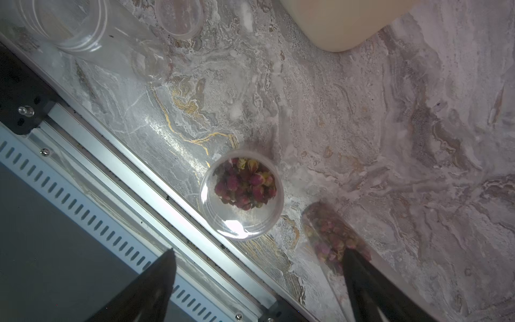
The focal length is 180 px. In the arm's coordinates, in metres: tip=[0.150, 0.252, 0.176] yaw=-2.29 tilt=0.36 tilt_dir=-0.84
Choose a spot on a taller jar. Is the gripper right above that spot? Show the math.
Taller jar: at (331, 237)
Where the gripper would land: (253, 183)
Offset right in the picture ~ 0.084 m
Offset up in the picture ~ -0.040 m
Picture right, in the arm's axes = (cos(yaw), sin(yaw)) = (cos(-2.29), sin(-2.29)) = (-0.659, -0.752)
Picture up, in the arm's axes = (-sin(yaw), cos(yaw)) = (0.752, -0.659)
Move = offset right * picture right + offset up * picture up = 0.084 * (-0.659, -0.752) + (-0.040) * (0.752, -0.659) = (-0.085, -0.037) m
Goal = tip + move = (0.150, 0.252) + (-0.085, -0.037) = (0.065, 0.215) m
Distance to move = sqrt((-0.085)**2 + (-0.037)**2) = 0.093 m
Lined up (within 0.02 m)? 0.093 >= 0.02, so no
